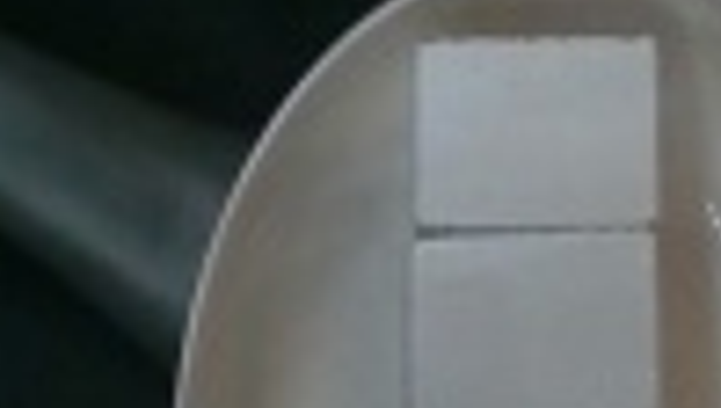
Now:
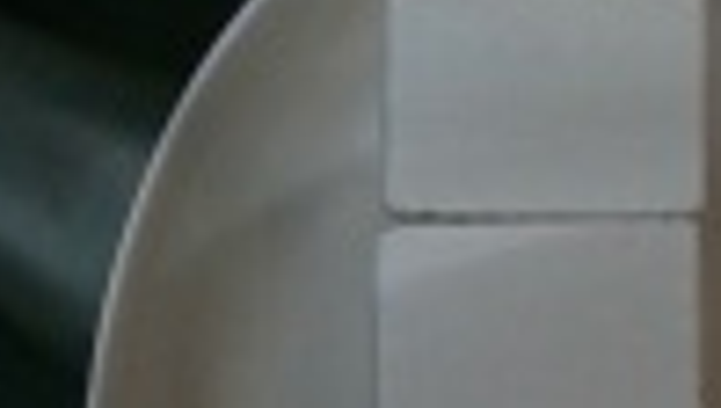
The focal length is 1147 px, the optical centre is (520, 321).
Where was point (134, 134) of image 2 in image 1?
[219, 180]
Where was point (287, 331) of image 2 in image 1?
[334, 338]
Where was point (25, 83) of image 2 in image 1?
[133, 140]
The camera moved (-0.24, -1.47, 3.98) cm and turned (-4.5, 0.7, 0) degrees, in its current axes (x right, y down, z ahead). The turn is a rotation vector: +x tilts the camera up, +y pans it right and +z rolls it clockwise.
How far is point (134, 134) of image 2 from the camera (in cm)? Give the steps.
Same point in image 1: (219, 180)
Lens distortion: small, but non-square pixels can throw off triangulation
Depth ~ 15.1 cm
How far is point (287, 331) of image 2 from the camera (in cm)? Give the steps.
Same point in image 1: (334, 338)
Lens distortion: small
With the camera's turn undone = (334, 338) rotated by (4.5, -0.7, 0) degrees = (319, 248)
Shift in y = 248 - 331 = -83 px
Pixels from centre = 248 - 321 = -73 px
Depth = (focal length * move down - pixels from centre * move ahead) / shift = (1147 * (-1.47) - (-73) * 3.98) / (-83) = (-1686.09 - (-290.54)) / (-83) = -1395.55 / (-83) = 16.8 cm
